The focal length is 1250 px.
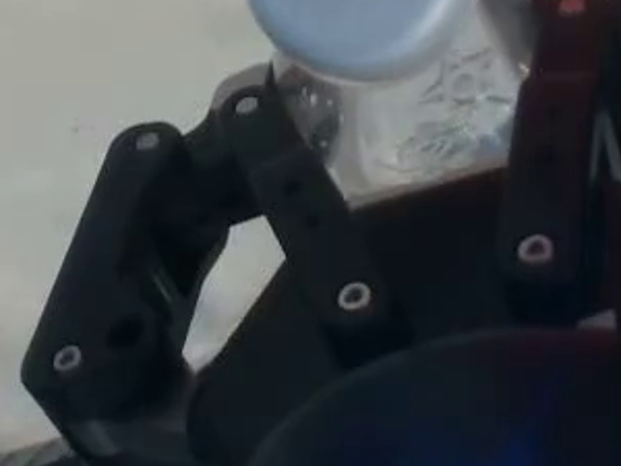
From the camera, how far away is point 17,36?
490 mm

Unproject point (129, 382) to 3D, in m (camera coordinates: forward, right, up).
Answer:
(0.159, -0.023, -0.019)

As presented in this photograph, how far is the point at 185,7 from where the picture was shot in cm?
53.3

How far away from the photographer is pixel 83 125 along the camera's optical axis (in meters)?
0.586

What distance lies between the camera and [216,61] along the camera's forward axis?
593 millimetres

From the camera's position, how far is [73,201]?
0.657 meters

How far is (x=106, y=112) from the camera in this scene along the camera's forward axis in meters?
0.586

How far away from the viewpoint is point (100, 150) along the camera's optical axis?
0.617m

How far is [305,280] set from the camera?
145 millimetres

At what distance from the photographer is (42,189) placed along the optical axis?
2.049 ft
